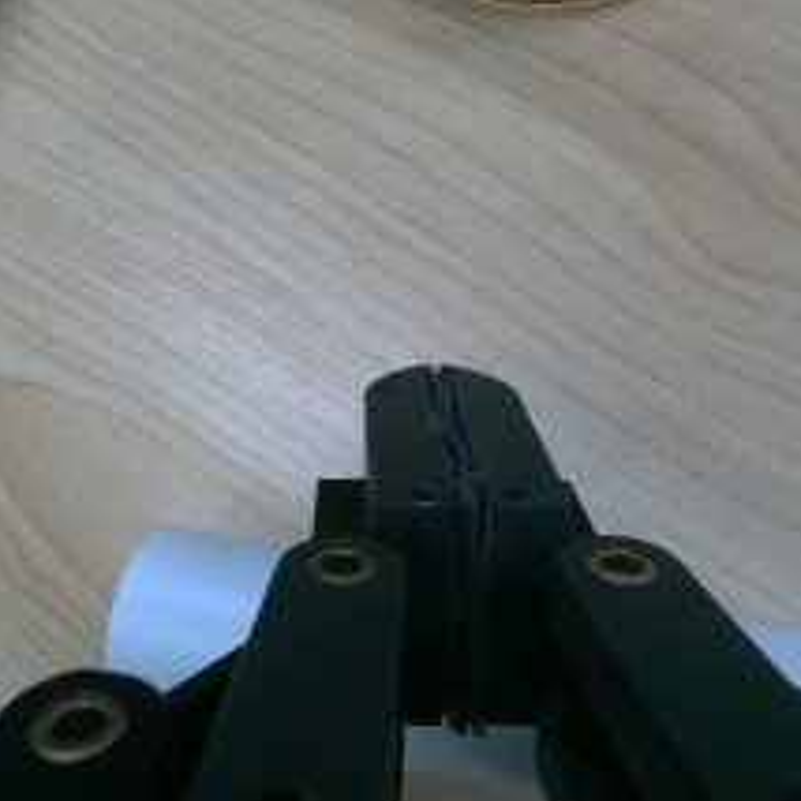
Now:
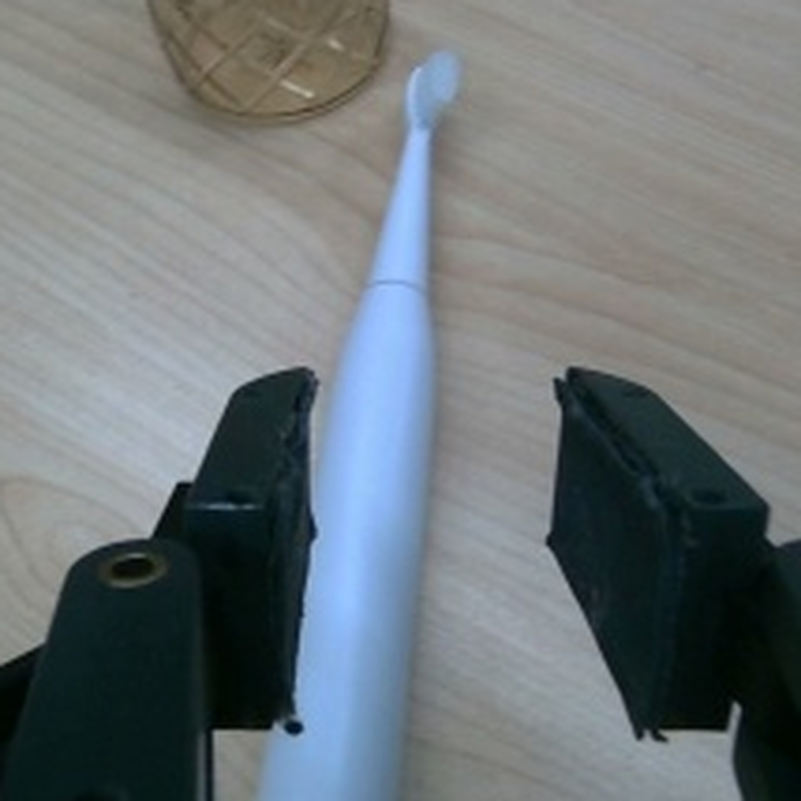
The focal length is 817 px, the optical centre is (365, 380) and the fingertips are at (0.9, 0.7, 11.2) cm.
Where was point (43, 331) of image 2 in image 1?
[226, 310]
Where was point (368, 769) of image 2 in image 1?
out of view
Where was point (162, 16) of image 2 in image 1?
out of view
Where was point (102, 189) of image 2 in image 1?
[303, 102]
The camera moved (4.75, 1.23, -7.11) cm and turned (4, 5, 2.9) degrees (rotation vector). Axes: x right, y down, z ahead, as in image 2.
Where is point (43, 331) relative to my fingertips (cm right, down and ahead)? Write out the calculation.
In image 1: (226, 310)
Lens distortion: small
Without the rotation = (226, 310) rotated by (-4, -5, -2.9) degrees = (150, 375)
Disparity in x = 150 - 43 = 107 px
Pixels from centre = 150 - 365 = -215 px
Depth = (focal length * move right - pixels from centre * move ahead) / disparity = (817 * 4.75 - (-215) * (-7.11)) / 107 = (3880.75 - 1528.65) / 107 = 2352.1 / 107 = 22.0 cm
Right of the camera = (x - centre x) * depth / focal length = (43 - 365) * 22.0 / 817 = -8.7 cm
Down from the camera = (y - centre y) * depth / focal length = (331 - 380) * 22.0 / 817 = -1.3 cm
Offset = (right, down, depth) - fingertips = (-8.7, -1.3, 22.0) - (0.9, 0.7, 11.2) = (-9.6, -2.0, 10.8) cm
Is that point where the fingertips would close? no
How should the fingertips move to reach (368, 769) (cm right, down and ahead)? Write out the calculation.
In image 1: out of view, so can't triangulate
Estimated depth: about 14.9 cm
Right of the camera = (x - centre x) * depth / focal length = (368 - 365) * 14.9 / 817 = 0.1 cm
Down from the camera = (y - centre y) * depth / focal length = (769 - 380) * 14.9 / 817 = 7.1 cm
Offset = (right, down, depth) - fingertips = (0.1, 7.1, 14.9) - (0.9, 0.7, 11.2) = (-0.8, 6.4, 3.7) cm
Is that point where the fingertips would close? no
